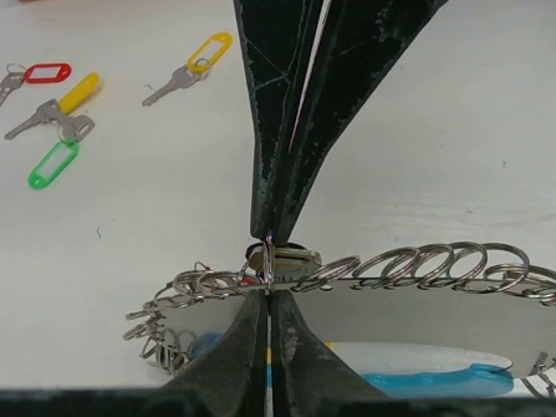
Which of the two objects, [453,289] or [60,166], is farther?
[60,166]

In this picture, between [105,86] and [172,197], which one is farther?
[105,86]

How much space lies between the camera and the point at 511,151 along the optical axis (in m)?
0.29

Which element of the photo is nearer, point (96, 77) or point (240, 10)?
point (240, 10)

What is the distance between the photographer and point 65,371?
0.28 m

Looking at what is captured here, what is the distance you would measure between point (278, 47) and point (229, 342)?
0.06m

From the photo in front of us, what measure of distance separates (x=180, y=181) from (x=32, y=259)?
0.12m

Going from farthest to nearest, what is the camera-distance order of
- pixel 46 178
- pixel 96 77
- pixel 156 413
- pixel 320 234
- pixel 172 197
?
1. pixel 96 77
2. pixel 46 178
3. pixel 172 197
4. pixel 320 234
5. pixel 156 413

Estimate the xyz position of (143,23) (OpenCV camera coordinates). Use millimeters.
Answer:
(-123, -170, 454)

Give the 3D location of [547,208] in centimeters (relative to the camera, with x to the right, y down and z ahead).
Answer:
(15.1, 0.0, 27.1)

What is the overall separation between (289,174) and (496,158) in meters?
0.21

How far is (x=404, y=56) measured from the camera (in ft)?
1.17

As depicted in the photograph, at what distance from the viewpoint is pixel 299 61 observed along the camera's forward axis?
10.2 centimetres

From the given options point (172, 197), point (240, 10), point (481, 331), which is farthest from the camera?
point (172, 197)

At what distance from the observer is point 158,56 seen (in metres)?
0.42

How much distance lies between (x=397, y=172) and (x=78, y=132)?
25.2 centimetres

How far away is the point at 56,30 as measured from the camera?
18.98 inches

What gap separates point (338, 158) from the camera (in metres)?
0.32

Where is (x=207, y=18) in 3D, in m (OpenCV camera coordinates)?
(-0.062, -0.167, 0.435)

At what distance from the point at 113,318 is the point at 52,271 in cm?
6.4

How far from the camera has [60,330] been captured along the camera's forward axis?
29.9 cm

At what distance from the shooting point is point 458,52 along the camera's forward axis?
0.35 m

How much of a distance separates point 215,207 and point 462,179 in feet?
0.51
